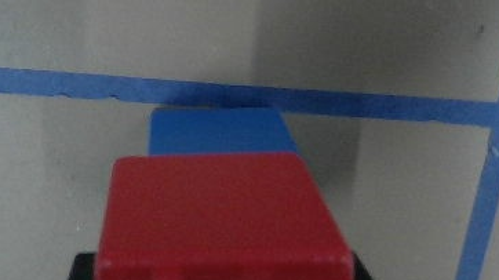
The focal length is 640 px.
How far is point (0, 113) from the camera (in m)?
0.241
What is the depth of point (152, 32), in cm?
23.3
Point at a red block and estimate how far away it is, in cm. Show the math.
Pixel: (223, 279)
Edges: (95, 269), (352, 269)
Size in the image = 352 − 95 = 257 px
Physical size ≈ 4.9 cm
Distance = focal length × physical size / size in the image = 640 × 4.9 / 257 = 12.2 cm
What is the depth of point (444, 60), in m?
0.237
